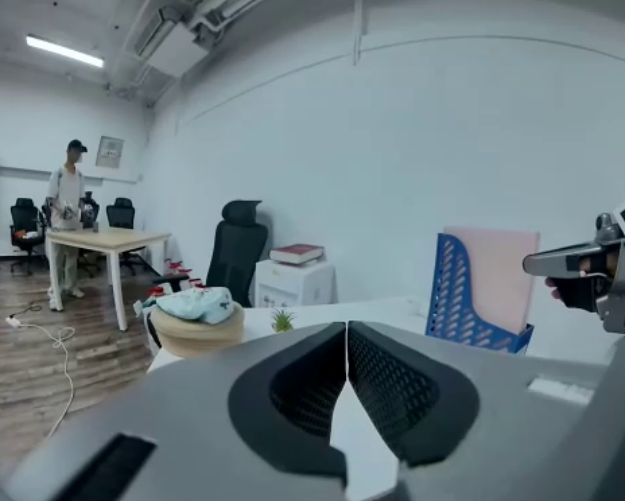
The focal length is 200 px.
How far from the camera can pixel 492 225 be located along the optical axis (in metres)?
0.676

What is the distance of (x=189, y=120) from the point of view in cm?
216.8

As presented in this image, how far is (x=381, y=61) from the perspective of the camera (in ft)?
2.726

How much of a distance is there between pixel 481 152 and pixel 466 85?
1.234ft

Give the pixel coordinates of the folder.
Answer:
(496, 267)

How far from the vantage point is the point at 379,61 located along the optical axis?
0.839 meters

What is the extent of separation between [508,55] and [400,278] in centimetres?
133.0

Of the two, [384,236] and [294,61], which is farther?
[294,61]

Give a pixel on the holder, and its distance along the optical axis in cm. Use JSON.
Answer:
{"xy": [457, 295], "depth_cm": 43.5}

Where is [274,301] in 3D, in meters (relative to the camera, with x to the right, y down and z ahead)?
(-0.189, 0.248, 1.015)

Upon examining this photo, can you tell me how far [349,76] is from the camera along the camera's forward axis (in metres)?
0.956

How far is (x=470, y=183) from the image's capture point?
70.6cm

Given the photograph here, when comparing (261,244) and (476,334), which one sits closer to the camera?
(476,334)

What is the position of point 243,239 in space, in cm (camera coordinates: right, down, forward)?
(-43.9, -6.6, 129.1)

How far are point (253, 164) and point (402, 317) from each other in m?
1.416

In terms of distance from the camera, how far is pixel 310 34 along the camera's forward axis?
3.567 ft

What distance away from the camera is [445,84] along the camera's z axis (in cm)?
67.3

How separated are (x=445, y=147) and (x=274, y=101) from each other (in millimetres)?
1275

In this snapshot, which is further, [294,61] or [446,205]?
[294,61]
